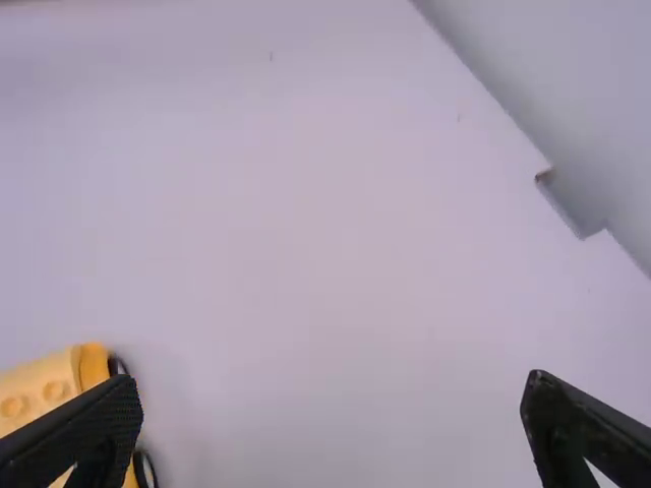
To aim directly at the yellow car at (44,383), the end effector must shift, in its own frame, down.
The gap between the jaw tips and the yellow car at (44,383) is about 15.1 cm.
